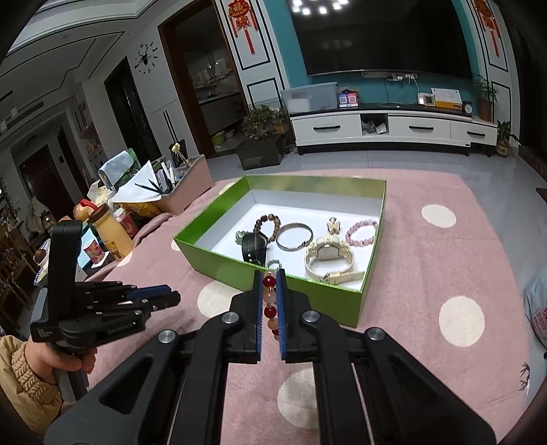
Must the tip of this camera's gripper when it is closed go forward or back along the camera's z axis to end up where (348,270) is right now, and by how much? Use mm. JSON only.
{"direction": "forward", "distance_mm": 114}

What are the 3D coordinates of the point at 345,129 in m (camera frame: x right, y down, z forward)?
(0.626, -0.777, 1.558)

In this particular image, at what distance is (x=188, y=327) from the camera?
25.0 cm

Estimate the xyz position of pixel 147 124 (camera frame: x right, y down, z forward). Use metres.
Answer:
(-1.923, -1.517, 2.610)

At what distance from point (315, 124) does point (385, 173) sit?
4.586ft

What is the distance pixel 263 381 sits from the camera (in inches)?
6.89

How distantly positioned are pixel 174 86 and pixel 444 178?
2870mm

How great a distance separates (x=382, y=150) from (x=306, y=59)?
107.9 cm

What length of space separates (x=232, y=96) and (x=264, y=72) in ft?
6.334

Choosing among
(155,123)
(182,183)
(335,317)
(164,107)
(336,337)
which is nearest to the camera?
(336,337)

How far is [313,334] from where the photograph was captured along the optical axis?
0.222 ft

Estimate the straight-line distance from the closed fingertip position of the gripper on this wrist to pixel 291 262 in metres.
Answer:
0.179

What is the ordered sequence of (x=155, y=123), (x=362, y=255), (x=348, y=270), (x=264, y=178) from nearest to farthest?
(x=348, y=270) < (x=362, y=255) < (x=264, y=178) < (x=155, y=123)

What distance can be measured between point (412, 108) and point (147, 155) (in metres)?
4.050

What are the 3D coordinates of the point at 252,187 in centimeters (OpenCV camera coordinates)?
(-3.8, -7.4, 43.7)

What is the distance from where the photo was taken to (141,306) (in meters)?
0.167

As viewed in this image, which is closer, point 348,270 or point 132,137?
point 348,270

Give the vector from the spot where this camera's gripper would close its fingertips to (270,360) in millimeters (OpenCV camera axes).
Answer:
(-1, 113, 65)

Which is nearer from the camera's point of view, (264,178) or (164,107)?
(264,178)

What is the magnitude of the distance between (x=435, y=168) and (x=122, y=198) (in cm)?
181.8

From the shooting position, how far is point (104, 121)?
249.5cm

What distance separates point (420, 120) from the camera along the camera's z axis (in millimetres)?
1235

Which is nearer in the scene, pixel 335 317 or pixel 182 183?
pixel 335 317

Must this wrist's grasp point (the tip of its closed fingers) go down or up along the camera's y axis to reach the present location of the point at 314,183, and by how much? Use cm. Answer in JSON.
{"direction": "up", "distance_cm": 10.3}

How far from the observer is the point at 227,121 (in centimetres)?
329.7

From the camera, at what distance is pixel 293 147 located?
1.934 metres

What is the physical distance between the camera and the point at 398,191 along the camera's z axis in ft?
1.211
